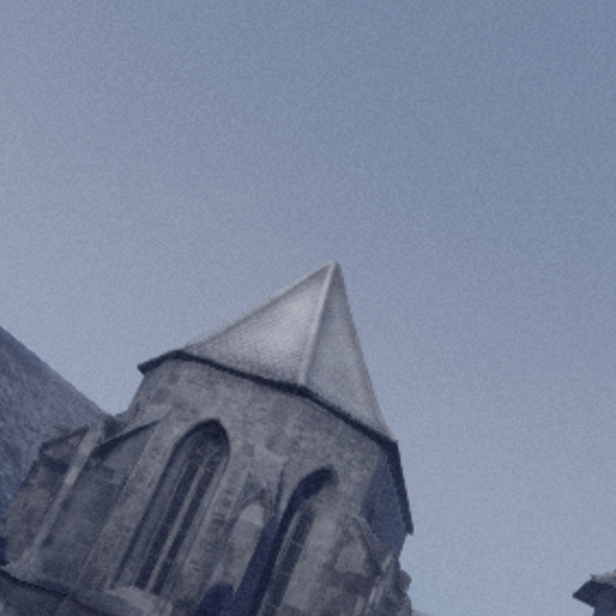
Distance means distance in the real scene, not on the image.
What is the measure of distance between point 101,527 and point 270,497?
11.5 ft

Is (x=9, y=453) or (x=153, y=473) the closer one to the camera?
(x=153, y=473)

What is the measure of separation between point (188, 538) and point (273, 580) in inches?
78.1

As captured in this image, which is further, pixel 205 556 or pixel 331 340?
pixel 331 340

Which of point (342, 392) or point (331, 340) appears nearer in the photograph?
point (342, 392)

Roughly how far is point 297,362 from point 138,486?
13.7 feet

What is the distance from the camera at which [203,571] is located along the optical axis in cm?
1320

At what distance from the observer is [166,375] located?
15.3 meters

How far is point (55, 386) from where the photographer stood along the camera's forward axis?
30572 mm

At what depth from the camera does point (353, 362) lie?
55.4ft

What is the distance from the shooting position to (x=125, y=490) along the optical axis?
45.9 feet

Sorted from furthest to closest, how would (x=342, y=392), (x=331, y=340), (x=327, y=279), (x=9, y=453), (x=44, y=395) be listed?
(x=44, y=395)
(x=9, y=453)
(x=327, y=279)
(x=331, y=340)
(x=342, y=392)

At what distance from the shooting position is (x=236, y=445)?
46.7 ft

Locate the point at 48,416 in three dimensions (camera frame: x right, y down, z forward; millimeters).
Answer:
(-10072, 4418, 27632)

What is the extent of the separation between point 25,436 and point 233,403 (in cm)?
1313

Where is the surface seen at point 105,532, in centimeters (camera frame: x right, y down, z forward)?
(-393, 446, 1366)

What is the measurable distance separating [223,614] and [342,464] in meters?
4.19

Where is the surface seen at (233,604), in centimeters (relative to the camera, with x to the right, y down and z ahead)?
(-138, 569, 1309)

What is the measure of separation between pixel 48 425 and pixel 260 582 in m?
16.1

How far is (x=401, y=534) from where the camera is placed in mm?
22867

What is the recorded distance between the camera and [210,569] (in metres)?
12.7

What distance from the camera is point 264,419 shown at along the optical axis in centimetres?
1442

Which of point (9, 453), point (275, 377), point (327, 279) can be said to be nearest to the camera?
point (275, 377)
